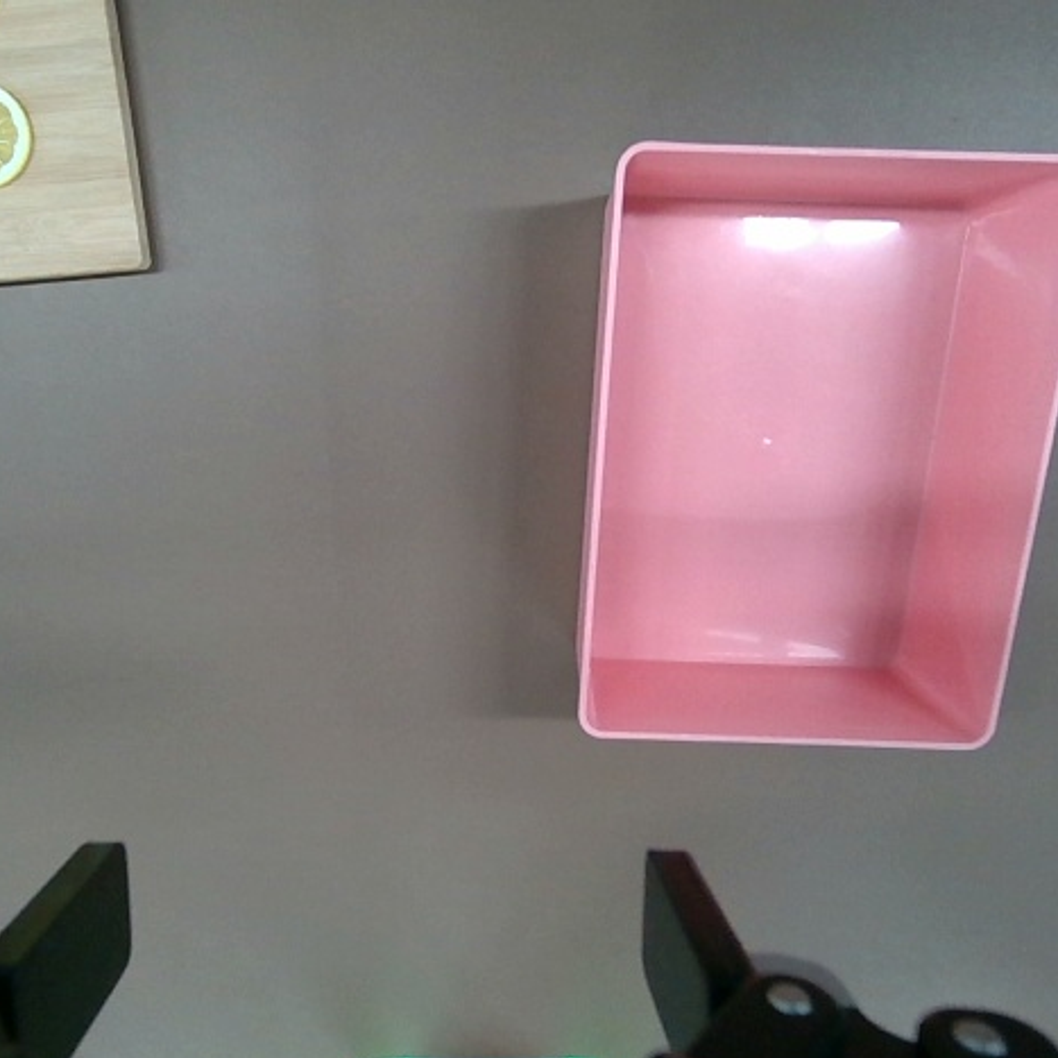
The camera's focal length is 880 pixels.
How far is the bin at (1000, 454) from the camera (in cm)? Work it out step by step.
Actual size ≈ 32.6 cm
Edges: (818, 744), (857, 152)
Size in pixels = √((857 − 818)² + (744 − 152)²) = 593 px
Depth = focal length × actual size / size in pixels = 880 × 32.6 / 593 = 48.4 cm
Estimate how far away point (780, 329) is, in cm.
54.4
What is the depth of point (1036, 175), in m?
0.452
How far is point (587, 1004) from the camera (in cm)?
67.4
